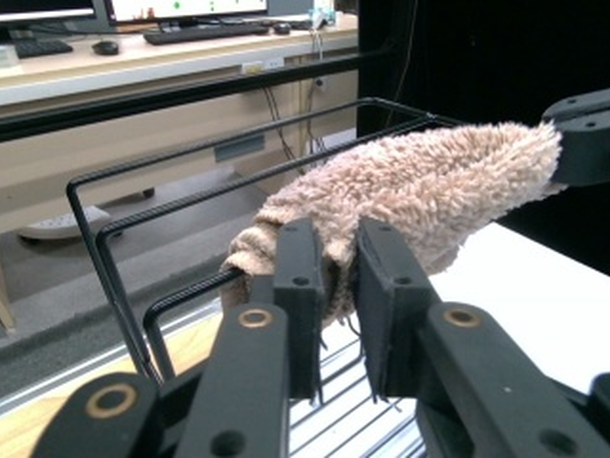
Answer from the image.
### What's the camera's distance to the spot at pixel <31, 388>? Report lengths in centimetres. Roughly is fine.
approximately 109cm

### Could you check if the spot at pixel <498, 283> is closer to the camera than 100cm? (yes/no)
yes

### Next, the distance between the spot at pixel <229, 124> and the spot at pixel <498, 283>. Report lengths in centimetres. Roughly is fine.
approximately 117cm

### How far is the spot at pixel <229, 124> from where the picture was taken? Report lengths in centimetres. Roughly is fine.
approximately 148cm

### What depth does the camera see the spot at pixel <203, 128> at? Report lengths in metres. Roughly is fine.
approximately 1.42m

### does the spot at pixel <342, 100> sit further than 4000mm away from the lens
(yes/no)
no

